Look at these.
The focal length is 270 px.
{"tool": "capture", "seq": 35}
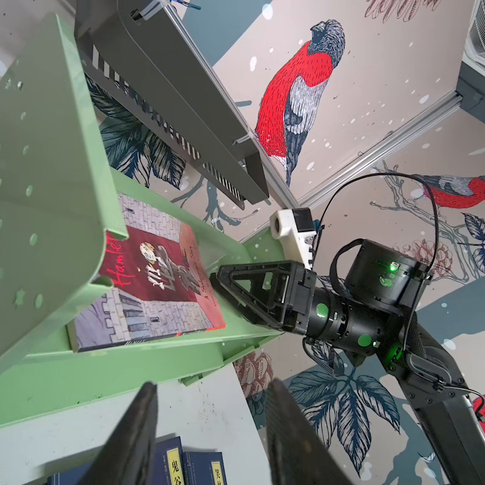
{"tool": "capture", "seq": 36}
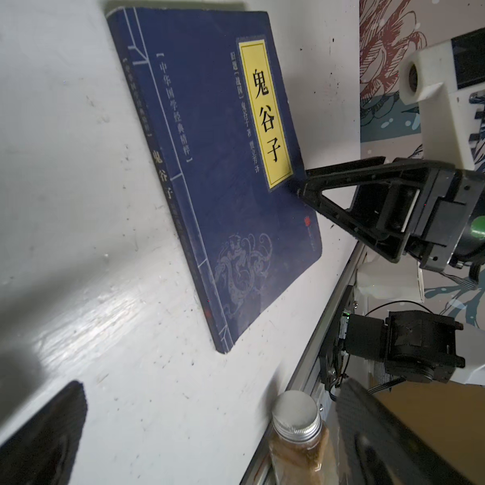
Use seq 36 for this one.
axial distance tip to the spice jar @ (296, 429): 8 cm
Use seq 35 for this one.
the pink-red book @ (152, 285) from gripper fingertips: 16 cm
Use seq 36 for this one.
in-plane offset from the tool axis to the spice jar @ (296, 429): 8 cm to the right, then 16 cm down
